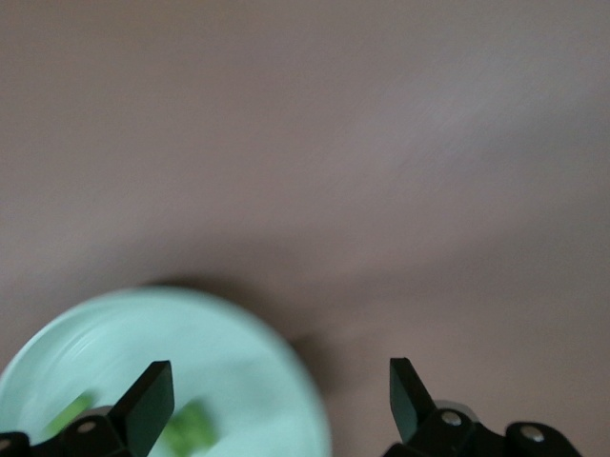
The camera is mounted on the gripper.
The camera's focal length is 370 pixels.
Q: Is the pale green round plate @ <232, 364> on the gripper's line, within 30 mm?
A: No.
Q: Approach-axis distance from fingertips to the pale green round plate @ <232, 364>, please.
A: The pale green round plate @ <232, 364> is 5 cm ahead.
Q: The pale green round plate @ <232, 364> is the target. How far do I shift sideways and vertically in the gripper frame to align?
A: In the gripper's own frame, pointing the fingers straight at the pale green round plate @ <232, 364> calls for a shift of 3 cm to the left and 3 cm down.
